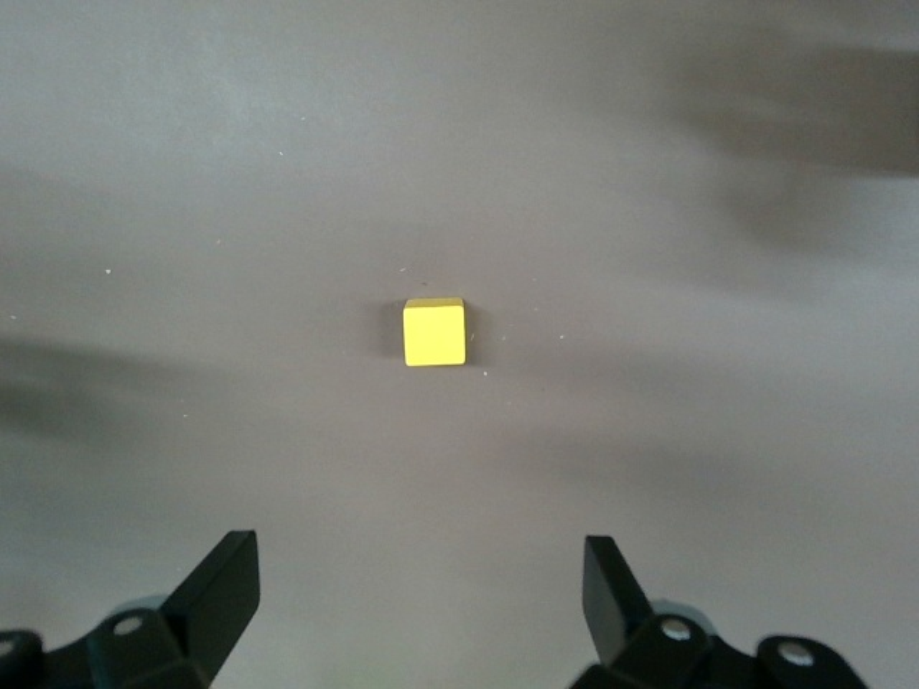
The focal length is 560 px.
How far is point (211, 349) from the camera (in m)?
0.51
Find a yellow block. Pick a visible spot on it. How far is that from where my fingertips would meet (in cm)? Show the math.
Where the fingertips would meet: at (426, 549), depth ≈ 16.4 cm
Yellow block: at (434, 332), depth ≈ 45.6 cm
Ahead = object depth − fingertip depth = 45.6 − 16.4 = 29.2 cm
Right of the fingertips ≈ -1.3 cm
Down from the fingertips ≈ -7.2 cm
Straight-line distance = √(ahead² + right² + down²) = √(29.2² + (-1.3)² + (-7.2)²) = 30.1 cm
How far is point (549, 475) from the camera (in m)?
0.54
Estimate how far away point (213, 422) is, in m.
0.53
